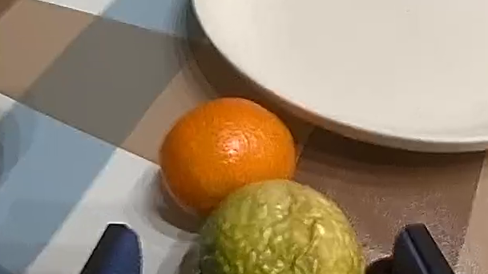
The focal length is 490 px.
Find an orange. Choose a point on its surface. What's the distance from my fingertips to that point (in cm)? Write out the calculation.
Where the fingertips would meet: at (268, 253), depth ≈ 12.9 cm
Orange: at (230, 143), depth ≈ 13.8 cm
Ahead = object depth − fingertip depth = 13.8 − 12.9 = 0.9 cm
Right of the fingertips ≈ -1.0 cm
Down from the fingertips ≈ -2.9 cm
Distance = √(ahead² + right² + down²) = √(0.9² + (-1.0)² + (-2.9)²) = 3.2 cm
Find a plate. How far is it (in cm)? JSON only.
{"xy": [417, 16], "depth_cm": 22.1}
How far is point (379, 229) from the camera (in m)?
0.158
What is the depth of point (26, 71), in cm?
22.2
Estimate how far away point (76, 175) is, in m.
0.180
